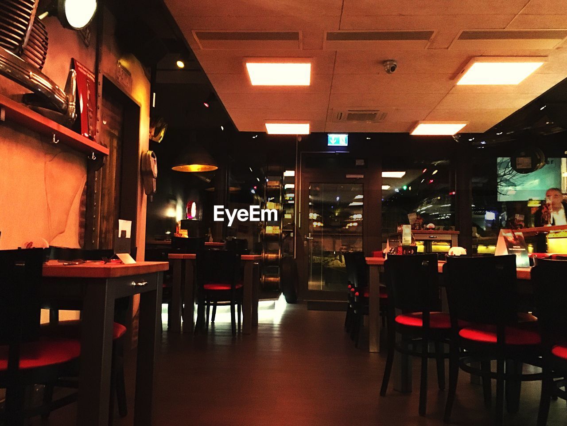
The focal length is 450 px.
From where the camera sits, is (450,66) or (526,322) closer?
(526,322)

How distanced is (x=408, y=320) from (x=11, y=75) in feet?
8.71

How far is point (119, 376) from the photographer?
253 cm

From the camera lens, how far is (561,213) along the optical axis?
4.89m

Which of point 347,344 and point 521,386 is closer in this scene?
point 521,386

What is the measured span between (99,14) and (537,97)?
15.8ft

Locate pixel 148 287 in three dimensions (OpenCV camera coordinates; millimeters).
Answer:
(-638, 352, 2100)

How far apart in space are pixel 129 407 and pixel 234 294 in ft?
8.40

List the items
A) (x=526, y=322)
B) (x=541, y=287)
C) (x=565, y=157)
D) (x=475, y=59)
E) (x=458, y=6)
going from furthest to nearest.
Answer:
(x=565, y=157) > (x=475, y=59) > (x=458, y=6) > (x=526, y=322) > (x=541, y=287)

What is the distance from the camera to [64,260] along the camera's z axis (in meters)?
2.55

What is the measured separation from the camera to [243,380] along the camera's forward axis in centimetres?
331

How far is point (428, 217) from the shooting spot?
8.44 m

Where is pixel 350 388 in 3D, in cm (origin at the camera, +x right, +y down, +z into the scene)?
(48, 125, 319)

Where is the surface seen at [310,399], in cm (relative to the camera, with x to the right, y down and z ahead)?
(18, 122, 293)

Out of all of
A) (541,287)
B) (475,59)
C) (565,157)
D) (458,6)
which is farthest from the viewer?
(565,157)

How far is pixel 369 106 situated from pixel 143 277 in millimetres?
4314

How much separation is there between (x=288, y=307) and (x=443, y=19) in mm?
5412

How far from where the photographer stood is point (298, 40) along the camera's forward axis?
3.87 m

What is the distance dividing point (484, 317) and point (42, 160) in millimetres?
2877

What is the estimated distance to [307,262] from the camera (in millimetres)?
8438

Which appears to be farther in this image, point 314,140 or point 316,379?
point 314,140

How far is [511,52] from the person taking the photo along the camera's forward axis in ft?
13.3

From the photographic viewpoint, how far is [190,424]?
2465 mm
